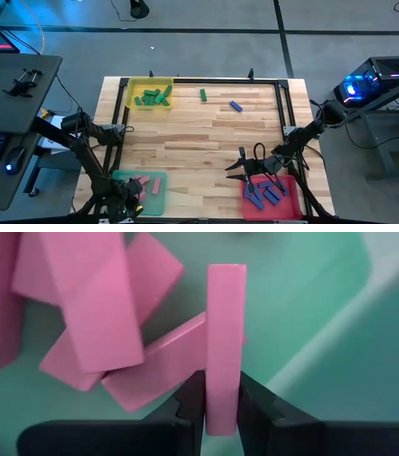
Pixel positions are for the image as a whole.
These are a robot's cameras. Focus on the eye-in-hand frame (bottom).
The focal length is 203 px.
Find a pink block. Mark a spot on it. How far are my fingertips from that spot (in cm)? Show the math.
Where the fingertips would meet: pixel (219, 380), depth ≈ 11.0 cm
Pink block: pixel (225, 344), depth ≈ 7.7 cm
Ahead = object depth − fingertip depth = 7.7 − 11.0 = -3.3 cm
Right of the fingertips ≈ -0.1 cm
Down from the fingertips ≈ -2.0 cm
Straight-line distance = √(ahead² + right² + down²) = √((-3.3)² + (-0.1)² + (-2.0)²) = 3.9 cm
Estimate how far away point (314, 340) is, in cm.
14.5
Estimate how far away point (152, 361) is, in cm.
9.7
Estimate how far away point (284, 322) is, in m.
0.13
